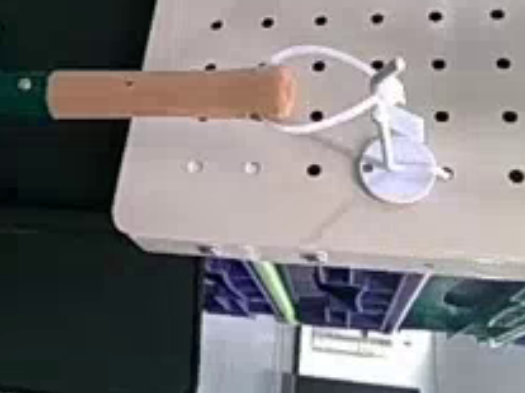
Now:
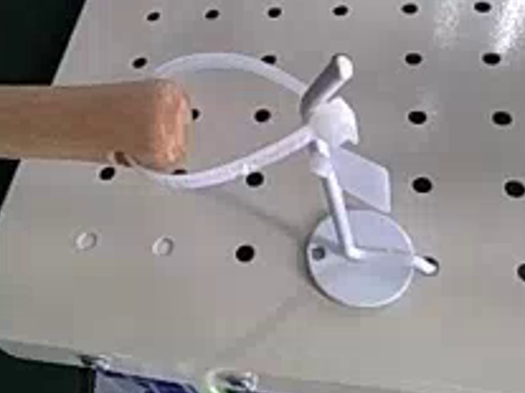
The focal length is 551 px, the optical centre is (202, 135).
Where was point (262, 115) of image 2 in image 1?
[319, 66]
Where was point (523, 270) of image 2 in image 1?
[513, 173]
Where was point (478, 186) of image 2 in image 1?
[483, 116]
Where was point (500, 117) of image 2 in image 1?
[502, 63]
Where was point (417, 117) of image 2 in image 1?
[438, 64]
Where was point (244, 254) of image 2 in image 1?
[313, 170]
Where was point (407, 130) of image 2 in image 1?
[430, 74]
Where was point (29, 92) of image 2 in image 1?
[192, 77]
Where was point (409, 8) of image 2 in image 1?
out of view
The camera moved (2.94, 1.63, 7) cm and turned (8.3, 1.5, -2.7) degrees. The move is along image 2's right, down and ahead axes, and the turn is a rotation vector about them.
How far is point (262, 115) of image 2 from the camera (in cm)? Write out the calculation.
Match in image 1: (319, 66)
Lens distortion: small
Corrected for the turn = (319, 66) rotated by (-8.3, -1.5, 2.7) degrees = (304, 151)
Parallax in x = 304 − 262 = 42 px
Pixels from centre = 304 − 202 = 102 px
Depth = (focal length × move right − pixels from centre × move ahead) / parallax = (551 × 2.94 − 102 × 7) / 42 = (1619.94 − 714) / 42 = 905.94 / 42 = 21.6 cm
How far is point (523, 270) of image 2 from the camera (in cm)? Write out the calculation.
Match in image 1: (513, 173)
Lens distortion: small
Corrected for the turn = (513, 173) rotated by (-8.3, -1.5, 2.7) degrees = (497, 268)
Parallax in x = 497 − 523 = -26 px
Pixels from centre = 497 − 202 = 295 px
Depth = (focal length × move right − pixels from centre × move ahead) / parallax = (551 × 2.94 − 295 × 7) / (-26) = (1619.94 − 2065) / (-26) = -445.06 / (-26) = 17.1 cm
